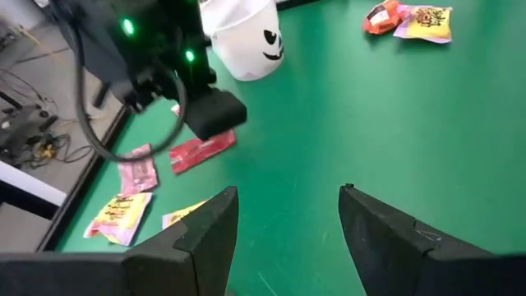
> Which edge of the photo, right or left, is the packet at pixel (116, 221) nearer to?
Left
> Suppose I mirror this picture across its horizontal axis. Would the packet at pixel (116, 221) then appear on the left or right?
Left
